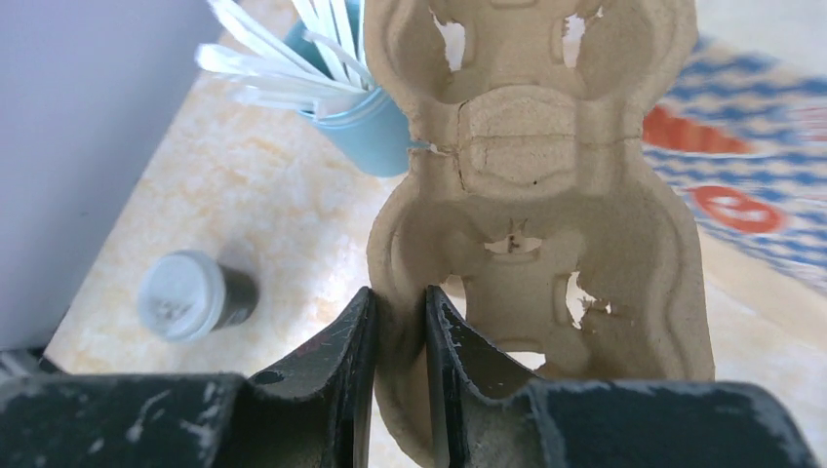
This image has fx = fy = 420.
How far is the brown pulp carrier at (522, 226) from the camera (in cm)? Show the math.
True size ≈ 9.9 cm
Endpoints: (369, 235), (692, 217)
Size in the image = √((692 - 369)² + (235 - 217)²) = 324 px
Distance = focal length × true size / size in the image = 420 × 9.9 / 324 = 12.8 cm
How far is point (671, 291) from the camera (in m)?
0.128
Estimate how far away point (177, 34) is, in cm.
57.1
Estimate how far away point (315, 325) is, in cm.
47.1
